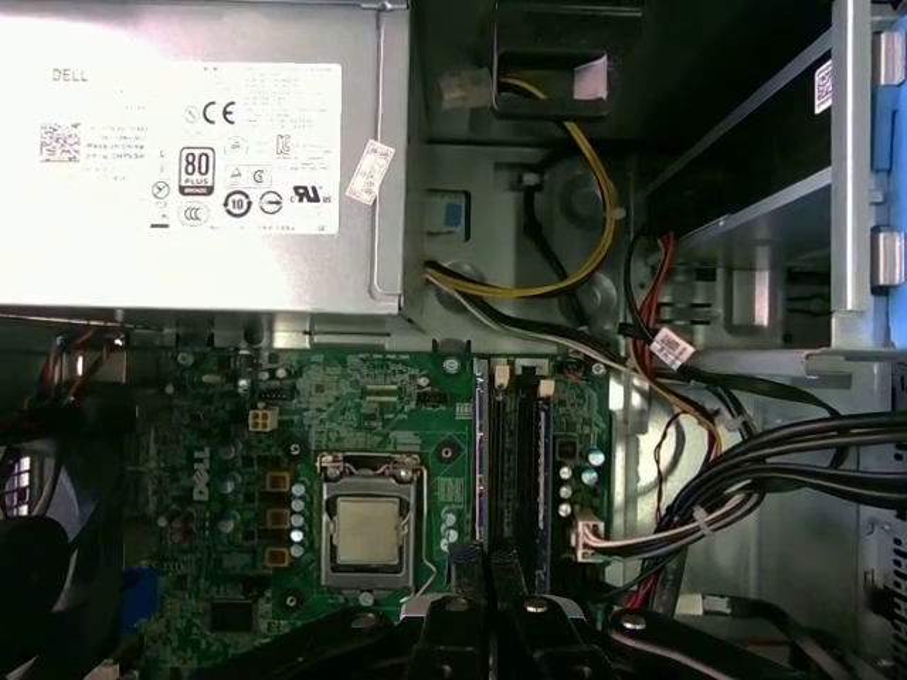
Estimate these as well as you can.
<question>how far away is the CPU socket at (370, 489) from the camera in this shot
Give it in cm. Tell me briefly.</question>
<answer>The depth of the CPU socket at (370, 489) is 27.2 centimeters.</answer>
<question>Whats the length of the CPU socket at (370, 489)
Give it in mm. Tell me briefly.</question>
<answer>The maximum extent of the CPU socket at (370, 489) is roughly 66 millimeters.</answer>
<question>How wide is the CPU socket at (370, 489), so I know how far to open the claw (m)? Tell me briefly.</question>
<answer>The width of the CPU socket at (370, 489) is 0.043 meters.</answer>
